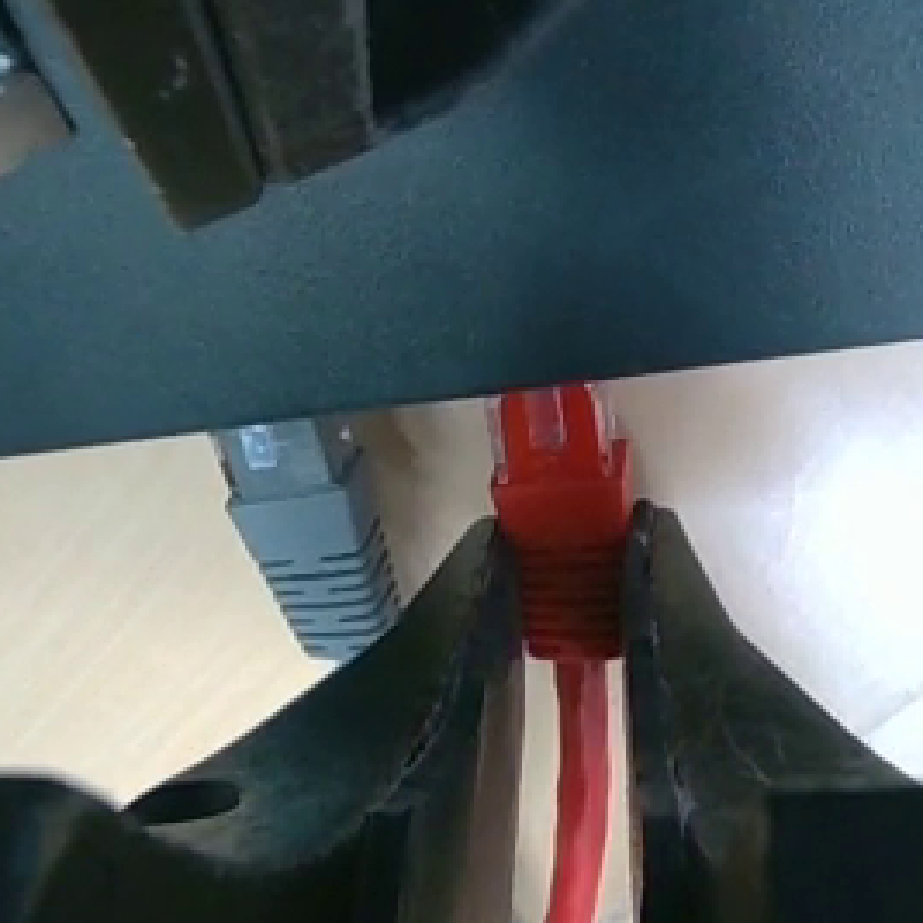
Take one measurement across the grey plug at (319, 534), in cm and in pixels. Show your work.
Physical size ≈ 1.3 cm
Opposite edges: (250, 555), (380, 517)
Apparent size = √((380 - 250)² + (555 - 517)²) = 135 px
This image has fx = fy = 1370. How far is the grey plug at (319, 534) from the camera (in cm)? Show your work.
Depth = focal length · physical size / apparent size = 1370 · 1.3 / 135 = 13.2 cm
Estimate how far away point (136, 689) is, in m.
0.165
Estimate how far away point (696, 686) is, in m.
0.096
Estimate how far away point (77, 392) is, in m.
0.119
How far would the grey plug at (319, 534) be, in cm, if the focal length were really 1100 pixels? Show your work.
Depth = focal length · physical size / apparent size = 1100 · 1.3 / 135 = 10.6 cm
